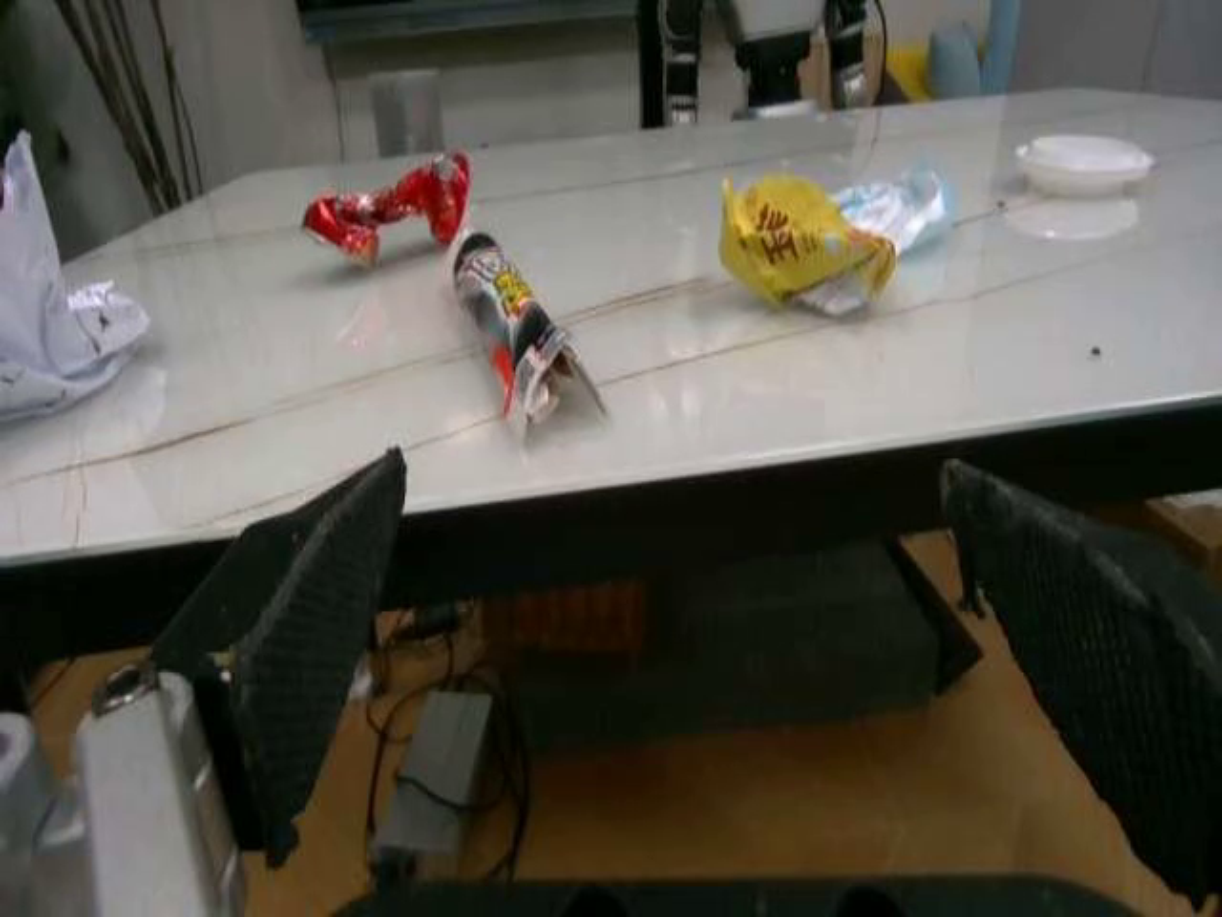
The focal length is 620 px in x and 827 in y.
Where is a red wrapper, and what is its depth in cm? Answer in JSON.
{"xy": [346, 220], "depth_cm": 43.9}
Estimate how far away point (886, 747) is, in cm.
108.5
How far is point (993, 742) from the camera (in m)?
1.08
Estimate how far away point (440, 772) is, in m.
1.05
